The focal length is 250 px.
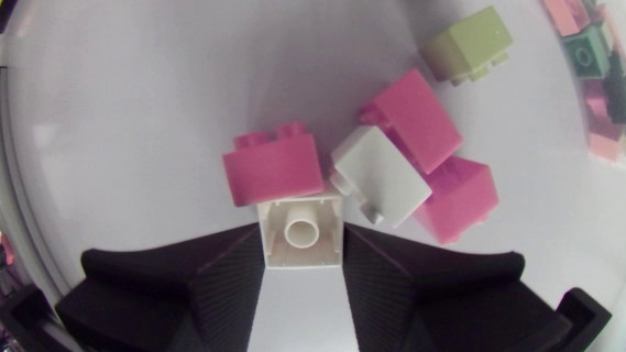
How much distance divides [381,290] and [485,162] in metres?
0.094

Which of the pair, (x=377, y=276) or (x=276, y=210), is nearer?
(x=377, y=276)

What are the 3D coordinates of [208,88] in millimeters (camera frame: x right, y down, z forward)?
(-50, -41, 106)

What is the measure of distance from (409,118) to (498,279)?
57mm

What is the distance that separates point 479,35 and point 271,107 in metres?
0.094

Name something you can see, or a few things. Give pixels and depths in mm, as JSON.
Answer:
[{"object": "small white brick", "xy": [303, 223], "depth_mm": 107}, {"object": "deeper pink brick", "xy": [457, 200], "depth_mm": 82}, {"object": "lime-green brick", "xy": [470, 42], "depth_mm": 70}, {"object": "magenta brick", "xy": [415, 106], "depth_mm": 76}]

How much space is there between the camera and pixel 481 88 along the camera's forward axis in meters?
0.102

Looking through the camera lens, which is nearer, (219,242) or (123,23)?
(219,242)

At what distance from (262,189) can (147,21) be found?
121mm

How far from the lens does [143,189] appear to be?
0.118 m

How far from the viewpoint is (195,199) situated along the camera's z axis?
0.118m

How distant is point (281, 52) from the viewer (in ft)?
0.336

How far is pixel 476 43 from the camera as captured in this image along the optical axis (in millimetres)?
70

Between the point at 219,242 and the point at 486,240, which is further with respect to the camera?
the point at 486,240

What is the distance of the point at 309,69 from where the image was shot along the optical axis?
0.104 m

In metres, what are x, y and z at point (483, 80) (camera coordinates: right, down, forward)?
(0.089, -0.048, 0.101)

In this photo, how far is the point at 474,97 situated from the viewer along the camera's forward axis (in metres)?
0.103

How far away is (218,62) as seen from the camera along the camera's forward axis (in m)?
0.104
